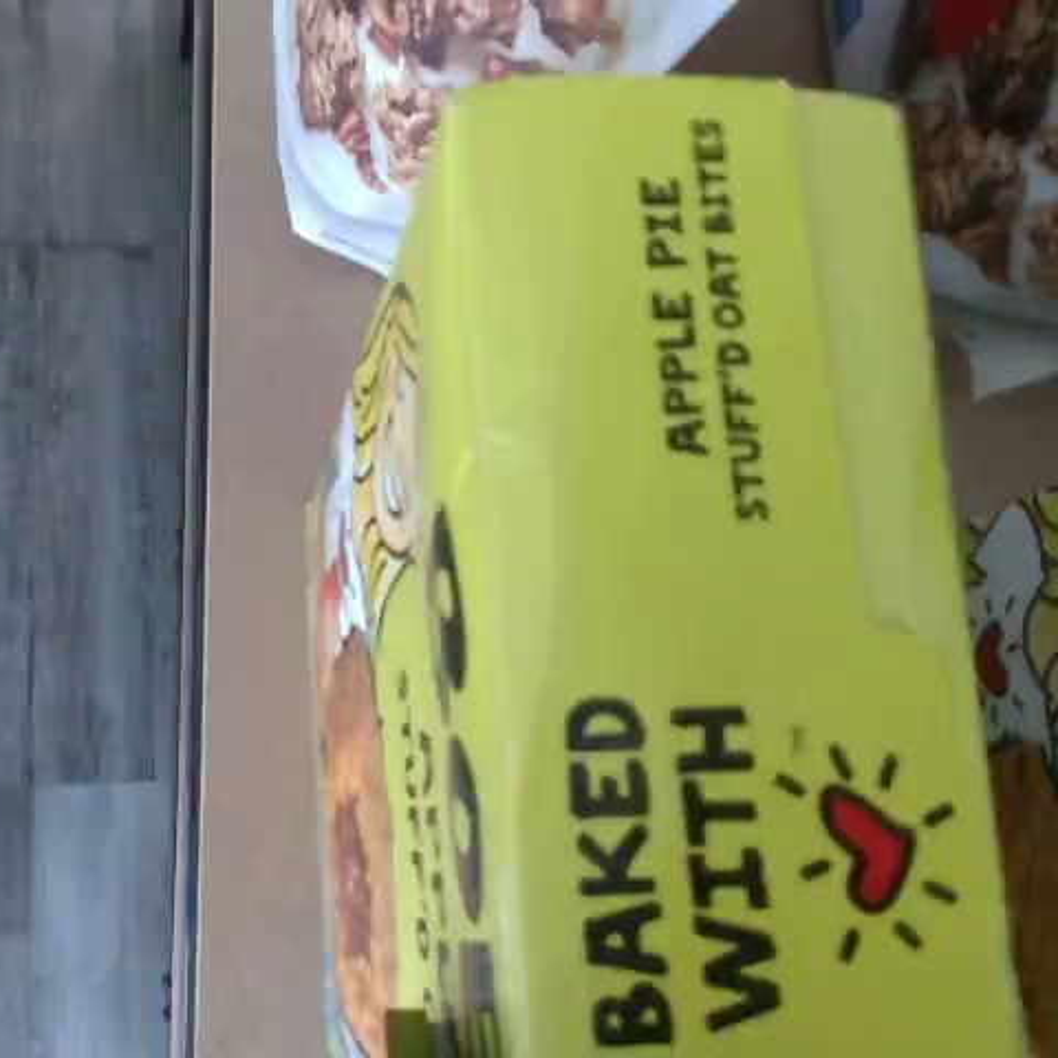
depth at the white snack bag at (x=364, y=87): 24.4cm
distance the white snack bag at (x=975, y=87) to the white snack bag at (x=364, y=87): 12.4cm
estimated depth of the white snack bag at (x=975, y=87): 26.8cm
